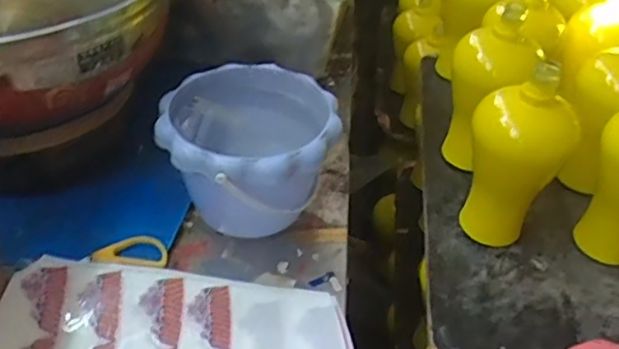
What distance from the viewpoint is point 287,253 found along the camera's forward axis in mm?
570

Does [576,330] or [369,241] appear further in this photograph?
[369,241]

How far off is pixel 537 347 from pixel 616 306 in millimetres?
116

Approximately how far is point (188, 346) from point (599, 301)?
427 mm

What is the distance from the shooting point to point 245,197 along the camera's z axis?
1.646 ft

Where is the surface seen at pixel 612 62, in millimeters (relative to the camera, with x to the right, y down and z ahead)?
(343, -126, 701)

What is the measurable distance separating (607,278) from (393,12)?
119.2 cm

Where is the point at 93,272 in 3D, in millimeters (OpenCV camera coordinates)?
(-183, 83, 524)

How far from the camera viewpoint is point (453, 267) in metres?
0.665

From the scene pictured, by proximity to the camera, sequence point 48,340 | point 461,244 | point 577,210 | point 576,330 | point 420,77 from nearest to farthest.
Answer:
point 48,340 < point 576,330 < point 461,244 < point 577,210 < point 420,77

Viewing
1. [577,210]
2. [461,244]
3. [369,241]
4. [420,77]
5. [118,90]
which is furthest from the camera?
[369,241]

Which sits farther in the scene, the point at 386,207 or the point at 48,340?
the point at 386,207

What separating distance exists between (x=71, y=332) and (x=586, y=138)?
1.737 feet

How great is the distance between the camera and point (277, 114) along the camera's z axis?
60.0cm

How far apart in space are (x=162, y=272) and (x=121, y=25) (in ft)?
0.682

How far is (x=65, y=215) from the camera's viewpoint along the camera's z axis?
1.939ft

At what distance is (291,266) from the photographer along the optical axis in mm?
562

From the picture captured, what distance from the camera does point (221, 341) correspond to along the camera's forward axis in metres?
0.489

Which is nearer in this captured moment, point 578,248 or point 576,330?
point 576,330

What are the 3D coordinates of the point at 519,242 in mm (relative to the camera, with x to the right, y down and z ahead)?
(240, 77, 704)

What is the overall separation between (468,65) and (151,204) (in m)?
0.376

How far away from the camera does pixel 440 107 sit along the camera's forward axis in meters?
0.959

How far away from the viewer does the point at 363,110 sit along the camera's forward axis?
1.291 metres
